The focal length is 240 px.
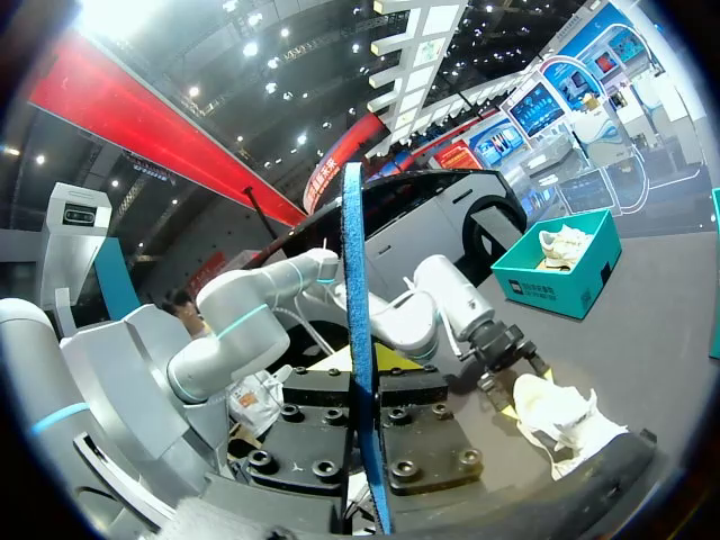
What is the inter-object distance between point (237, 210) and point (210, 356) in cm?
669.8

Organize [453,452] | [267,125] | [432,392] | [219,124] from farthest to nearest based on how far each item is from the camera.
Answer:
1. [267,125]
2. [219,124]
3. [432,392]
4. [453,452]

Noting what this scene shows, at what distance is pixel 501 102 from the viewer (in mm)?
6377

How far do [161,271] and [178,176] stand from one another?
3.272 m

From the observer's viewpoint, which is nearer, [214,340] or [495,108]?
[214,340]

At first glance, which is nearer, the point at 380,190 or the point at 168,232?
the point at 380,190

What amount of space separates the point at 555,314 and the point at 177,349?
0.946 meters

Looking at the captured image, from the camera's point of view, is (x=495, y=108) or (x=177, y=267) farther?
(x=495, y=108)

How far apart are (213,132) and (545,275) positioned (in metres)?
6.435

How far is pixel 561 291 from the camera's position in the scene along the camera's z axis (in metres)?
0.424

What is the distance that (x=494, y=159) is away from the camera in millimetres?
6175

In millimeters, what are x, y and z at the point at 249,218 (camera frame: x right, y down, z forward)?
(-3211, -1111, 6011)

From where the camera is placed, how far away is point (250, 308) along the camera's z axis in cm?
38.3

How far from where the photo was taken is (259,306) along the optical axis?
39.9cm

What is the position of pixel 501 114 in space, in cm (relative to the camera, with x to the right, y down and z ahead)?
(449.6, -478.4, 587.5)

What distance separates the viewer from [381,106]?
239.10 inches

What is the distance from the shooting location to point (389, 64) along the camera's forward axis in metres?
5.089

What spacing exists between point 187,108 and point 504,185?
6.275 meters

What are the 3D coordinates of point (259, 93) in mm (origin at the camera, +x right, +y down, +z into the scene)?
(-2473, -3857, 4197)

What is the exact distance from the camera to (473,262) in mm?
2730

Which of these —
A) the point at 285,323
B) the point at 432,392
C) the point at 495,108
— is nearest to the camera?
the point at 432,392

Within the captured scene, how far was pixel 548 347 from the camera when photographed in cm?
41.3

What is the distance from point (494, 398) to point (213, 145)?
6497 millimetres
